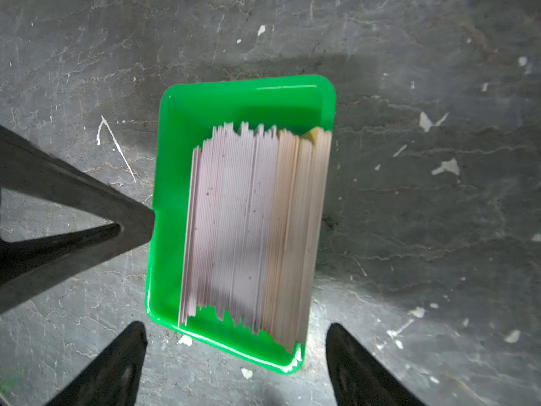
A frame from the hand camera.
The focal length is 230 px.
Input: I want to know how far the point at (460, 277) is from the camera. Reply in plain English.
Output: The point at (460, 277) lies at roughly 132mm from the camera.
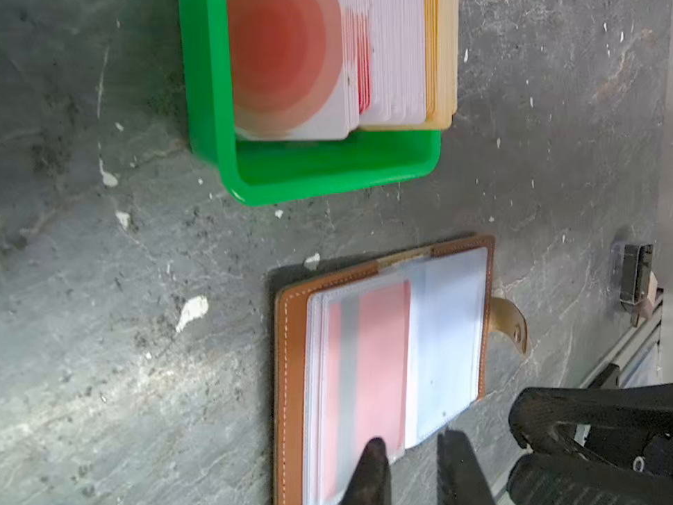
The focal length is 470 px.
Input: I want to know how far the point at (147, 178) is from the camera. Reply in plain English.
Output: The point at (147, 178) lies at roughly 161mm from the camera.
